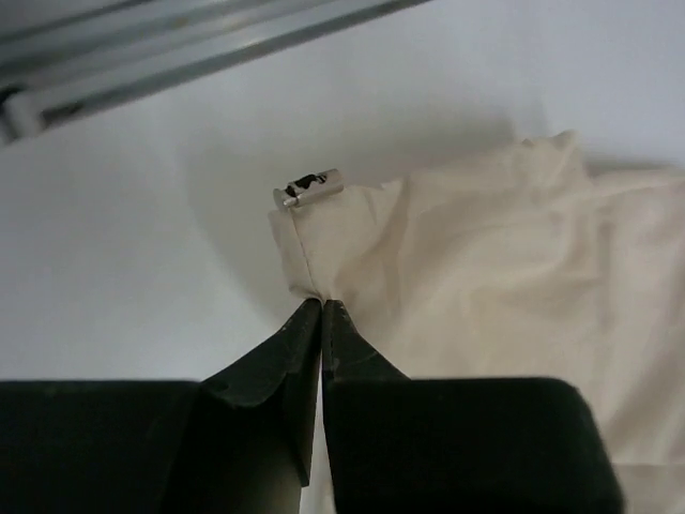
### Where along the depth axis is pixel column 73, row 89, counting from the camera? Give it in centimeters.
~20.4 centimeters

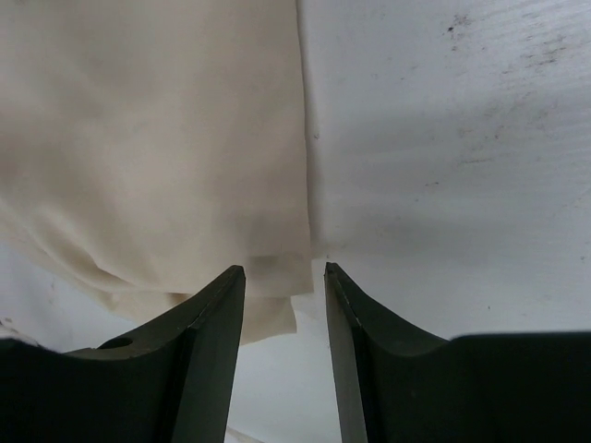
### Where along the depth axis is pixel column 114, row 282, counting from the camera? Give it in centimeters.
~26.8 centimeters

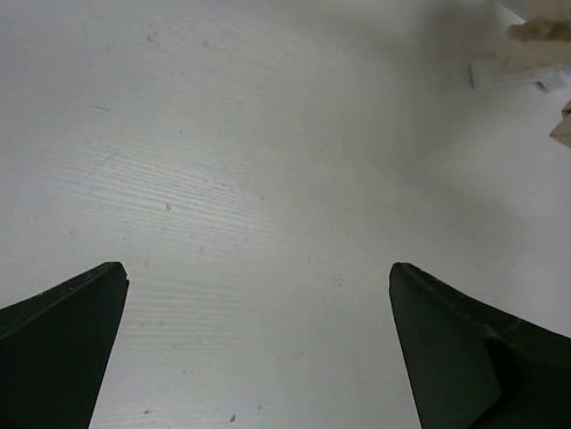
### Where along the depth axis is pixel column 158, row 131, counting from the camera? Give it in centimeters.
~33.0 centimeters

